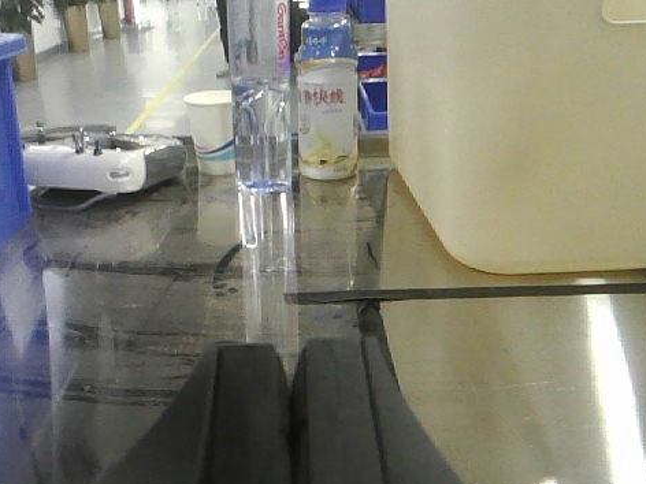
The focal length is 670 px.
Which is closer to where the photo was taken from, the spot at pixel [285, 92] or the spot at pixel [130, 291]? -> the spot at pixel [130, 291]
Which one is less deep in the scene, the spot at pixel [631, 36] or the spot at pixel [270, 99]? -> the spot at pixel [631, 36]
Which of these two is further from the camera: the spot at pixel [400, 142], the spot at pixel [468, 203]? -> the spot at pixel [400, 142]
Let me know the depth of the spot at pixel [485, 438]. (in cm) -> about 33.7 centimetres
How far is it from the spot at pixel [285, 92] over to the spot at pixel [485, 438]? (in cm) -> about 40.4 centimetres
